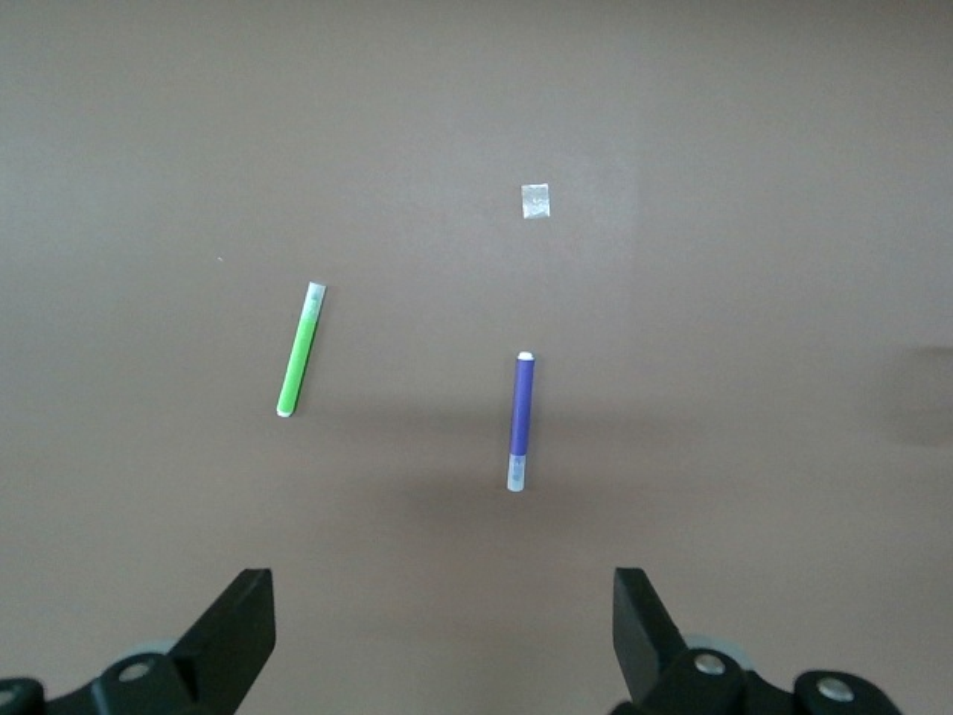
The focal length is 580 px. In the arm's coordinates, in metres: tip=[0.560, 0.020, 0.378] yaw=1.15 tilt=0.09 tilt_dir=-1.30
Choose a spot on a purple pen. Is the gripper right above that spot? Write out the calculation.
Purple pen: at (524, 361)
Spot straight below the gripper: (499, 371)
Error right in the picture ≈ 0.024 m
Error up in the picture ≈ 0.010 m
Picture right, in the arm's axes = (cos(yaw), sin(yaw)) = (cos(1.15), sin(1.15)) = (0.408, 0.913)
Picture up, in the arm's axes = (-sin(yaw), cos(yaw)) = (-0.913, 0.408)
Move = error right × picture right + error up × picture up = 0.024 × (0.408, 0.913) + 0.010 × (-0.913, 0.408) = (0.001, 0.026) m
New position = tip + move = (0.560, 0.020) + (0.001, 0.026) = (0.561, 0.046) m
Length of the move = √(0.001² + 0.026²) = 0.026 m
Lined up (within 0.02 m)? 0.026 ≥ 0.02, so no
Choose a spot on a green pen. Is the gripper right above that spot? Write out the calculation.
Green pen: at (316, 291)
Spot straight below the gripper: (499, 371)
Error right in the picture ≈ -0.168 m
Error up in the picture ≈ 0.077 m
Picture right, in the arm's axes = (cos(yaw), sin(yaw)) = (cos(1.15), sin(1.15)) = (0.408, 0.913)
Picture up, in the arm's axes = (-sin(yaw), cos(yaw)) = (-0.913, 0.408)
Move = error right × picture right + error up × picture up = -0.168 × (0.408, 0.913) + 0.077 × (-0.913, 0.408) = (-0.139, -0.122) m
New position = tip + move = (0.560, 0.020) + (-0.139, -0.122) = (0.421, -0.102) m
Length of the move = √((-0.139)² + (-0.122)²) = 0.185 m
Lined up (within 0.02 m)? 0.185 ≥ 0.02, so no
